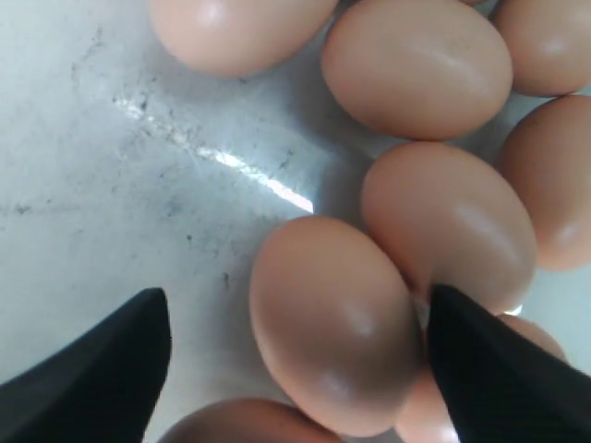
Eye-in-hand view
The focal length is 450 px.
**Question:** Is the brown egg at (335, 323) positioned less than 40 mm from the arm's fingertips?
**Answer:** yes

